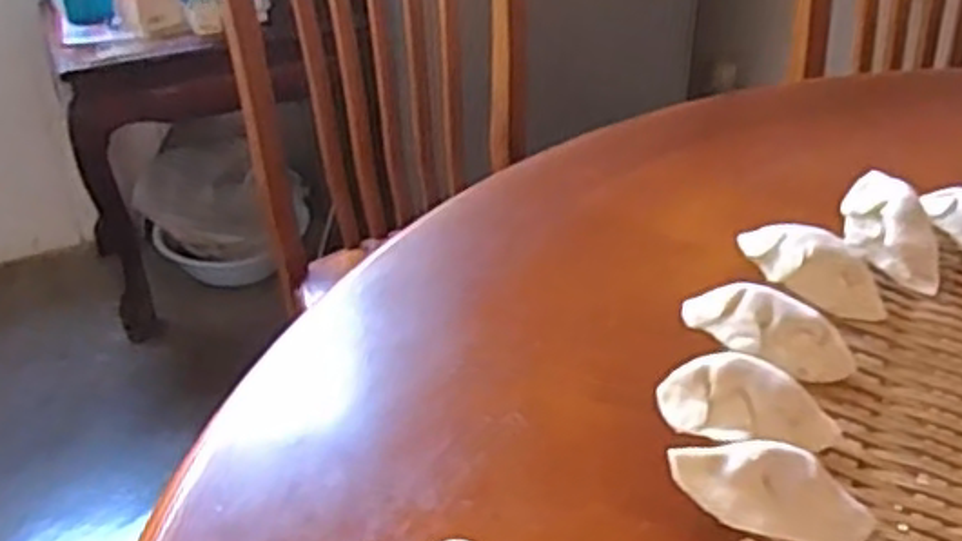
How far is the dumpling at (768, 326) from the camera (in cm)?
46.4
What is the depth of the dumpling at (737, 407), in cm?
42.0
